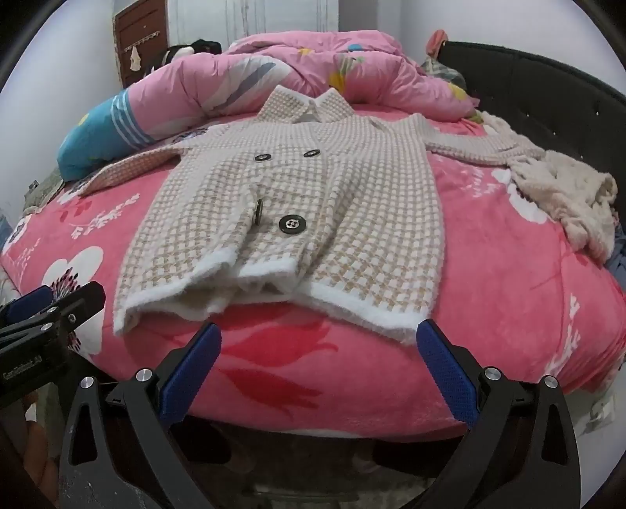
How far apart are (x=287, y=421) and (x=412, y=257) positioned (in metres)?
0.184

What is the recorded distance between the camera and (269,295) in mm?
199

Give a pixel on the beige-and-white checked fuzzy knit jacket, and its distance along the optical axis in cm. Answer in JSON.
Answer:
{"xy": [313, 204], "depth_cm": 26.5}

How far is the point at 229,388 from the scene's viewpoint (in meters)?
0.170

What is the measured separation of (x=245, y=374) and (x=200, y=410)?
0.075 metres

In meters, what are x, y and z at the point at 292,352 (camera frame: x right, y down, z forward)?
(-0.022, 0.075, 0.179)

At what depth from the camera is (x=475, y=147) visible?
1.450ft

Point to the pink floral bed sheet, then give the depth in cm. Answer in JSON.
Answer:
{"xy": [274, 372], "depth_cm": 17.1}

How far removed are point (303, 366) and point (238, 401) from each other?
0.217ft

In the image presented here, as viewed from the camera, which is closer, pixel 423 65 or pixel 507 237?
pixel 507 237

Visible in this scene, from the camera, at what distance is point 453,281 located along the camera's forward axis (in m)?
0.213

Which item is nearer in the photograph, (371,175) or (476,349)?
(476,349)

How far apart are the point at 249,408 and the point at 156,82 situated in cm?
84.4

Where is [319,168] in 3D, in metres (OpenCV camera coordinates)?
(-0.001, -0.122, 0.316)

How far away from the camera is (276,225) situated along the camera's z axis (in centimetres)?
23.9

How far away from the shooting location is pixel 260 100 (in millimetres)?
634

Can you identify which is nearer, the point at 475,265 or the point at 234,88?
the point at 475,265

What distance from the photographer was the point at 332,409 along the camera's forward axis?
0.518 ft

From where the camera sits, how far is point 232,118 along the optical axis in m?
0.654
